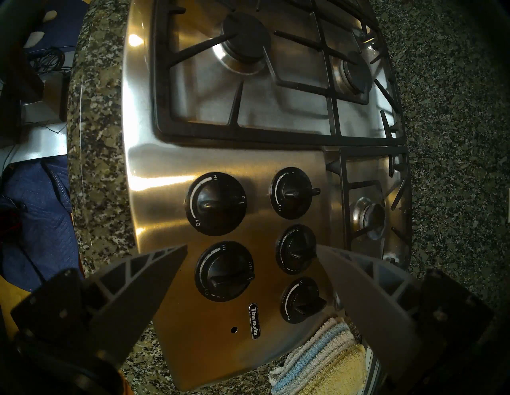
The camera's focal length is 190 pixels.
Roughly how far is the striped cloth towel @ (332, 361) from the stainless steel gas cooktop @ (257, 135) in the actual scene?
Roughly 30.1 cm
